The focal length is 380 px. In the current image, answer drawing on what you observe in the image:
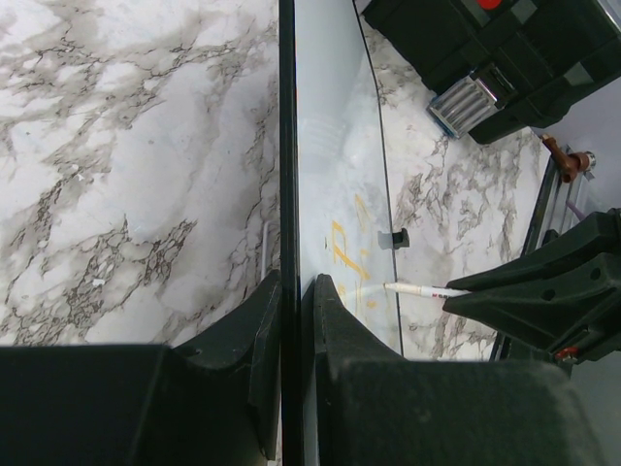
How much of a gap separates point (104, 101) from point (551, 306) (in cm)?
38.3

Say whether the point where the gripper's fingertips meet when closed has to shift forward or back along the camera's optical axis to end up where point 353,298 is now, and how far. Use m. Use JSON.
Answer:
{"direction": "forward", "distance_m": 0.057}

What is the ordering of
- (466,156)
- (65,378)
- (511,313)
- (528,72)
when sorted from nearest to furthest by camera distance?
1. (65,378)
2. (511,313)
3. (528,72)
4. (466,156)

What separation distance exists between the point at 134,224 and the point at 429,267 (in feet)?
1.089

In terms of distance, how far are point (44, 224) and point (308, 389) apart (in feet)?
0.862

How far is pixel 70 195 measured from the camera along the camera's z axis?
0.293 meters

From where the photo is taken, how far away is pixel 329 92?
7.98 inches

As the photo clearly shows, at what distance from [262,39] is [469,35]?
0.251 m

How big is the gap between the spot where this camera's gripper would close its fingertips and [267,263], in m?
0.212

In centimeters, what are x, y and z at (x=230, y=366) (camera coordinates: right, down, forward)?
(-1.3, 2.1, 6.1)

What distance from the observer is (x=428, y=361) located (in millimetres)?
35

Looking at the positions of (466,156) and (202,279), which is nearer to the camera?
(202,279)

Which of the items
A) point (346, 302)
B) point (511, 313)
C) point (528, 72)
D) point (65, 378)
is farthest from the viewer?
point (528, 72)

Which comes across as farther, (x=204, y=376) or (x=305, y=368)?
(x=305, y=368)

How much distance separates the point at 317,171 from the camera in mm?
165

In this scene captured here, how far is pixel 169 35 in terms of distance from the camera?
37.1cm

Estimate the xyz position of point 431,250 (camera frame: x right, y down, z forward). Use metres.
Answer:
(0.148, 0.017, 0.474)

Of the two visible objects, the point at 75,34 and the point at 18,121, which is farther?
the point at 75,34

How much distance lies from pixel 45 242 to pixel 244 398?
11.16 inches

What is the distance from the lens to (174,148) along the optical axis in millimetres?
344

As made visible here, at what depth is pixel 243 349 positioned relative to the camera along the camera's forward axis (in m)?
0.077

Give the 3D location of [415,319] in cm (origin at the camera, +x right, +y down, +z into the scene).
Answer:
(11.7, 9.4, 43.4)

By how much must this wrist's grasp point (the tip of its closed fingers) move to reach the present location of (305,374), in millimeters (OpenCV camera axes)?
(4, 23, -33)

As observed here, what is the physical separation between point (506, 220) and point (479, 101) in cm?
18.4

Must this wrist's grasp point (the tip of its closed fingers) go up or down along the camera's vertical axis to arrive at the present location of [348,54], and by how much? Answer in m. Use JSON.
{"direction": "up", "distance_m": 0.153}

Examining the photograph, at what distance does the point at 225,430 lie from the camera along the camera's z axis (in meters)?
0.060

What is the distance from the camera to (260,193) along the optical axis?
1.230 feet
